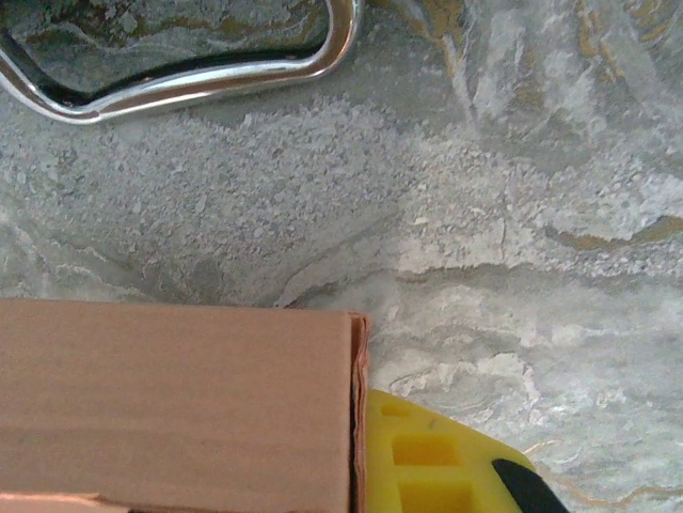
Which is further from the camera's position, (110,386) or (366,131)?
(366,131)

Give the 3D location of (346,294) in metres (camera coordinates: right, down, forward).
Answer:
(0.001, 0.011, 0.124)

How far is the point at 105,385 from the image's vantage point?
0.201 ft

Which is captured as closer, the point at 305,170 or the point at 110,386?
the point at 110,386

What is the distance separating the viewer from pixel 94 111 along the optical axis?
0.122m

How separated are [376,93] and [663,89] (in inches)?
2.74

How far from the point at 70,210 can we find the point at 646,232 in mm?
173

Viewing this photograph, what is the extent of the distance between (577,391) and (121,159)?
0.153 meters

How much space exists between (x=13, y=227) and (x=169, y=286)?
6.3cm

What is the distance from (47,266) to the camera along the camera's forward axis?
14.5cm

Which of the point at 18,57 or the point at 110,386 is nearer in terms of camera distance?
the point at 110,386

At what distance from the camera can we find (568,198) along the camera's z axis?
0.352ft

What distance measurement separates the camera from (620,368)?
111 mm

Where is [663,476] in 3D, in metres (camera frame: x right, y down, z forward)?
(0.087, 0.060, 0.113)

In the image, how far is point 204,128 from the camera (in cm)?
12.5

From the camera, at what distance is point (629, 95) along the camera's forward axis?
101 mm

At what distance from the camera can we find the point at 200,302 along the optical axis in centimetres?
13.5
